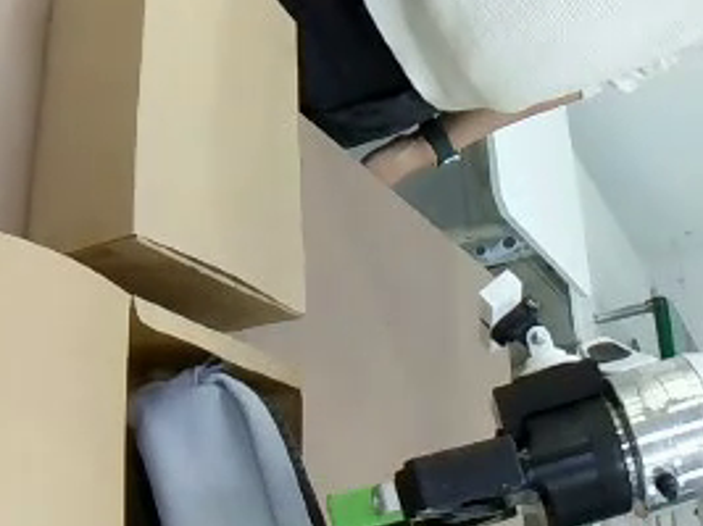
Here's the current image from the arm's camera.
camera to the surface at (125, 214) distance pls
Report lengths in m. 0.511
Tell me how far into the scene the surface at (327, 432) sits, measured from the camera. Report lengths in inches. 32.6
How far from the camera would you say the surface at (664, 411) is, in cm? 49.9
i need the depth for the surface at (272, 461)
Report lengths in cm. 54.9
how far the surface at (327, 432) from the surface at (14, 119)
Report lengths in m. 0.403
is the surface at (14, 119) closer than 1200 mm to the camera Yes.
